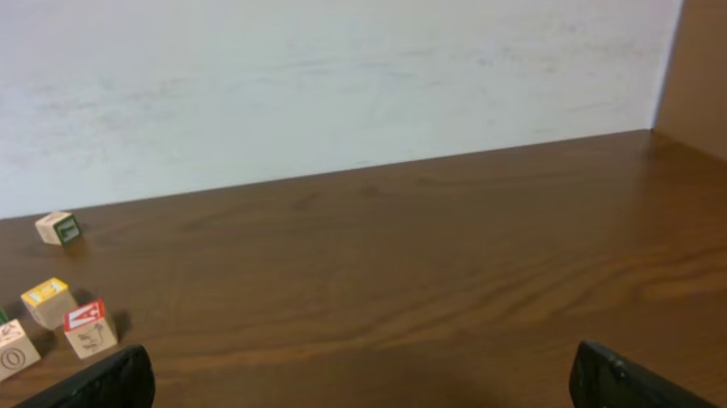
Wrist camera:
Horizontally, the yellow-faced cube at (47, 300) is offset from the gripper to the left.
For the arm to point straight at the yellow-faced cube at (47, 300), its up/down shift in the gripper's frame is 13.8 cm down.
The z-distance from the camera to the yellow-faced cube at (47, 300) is 36.4 cm.
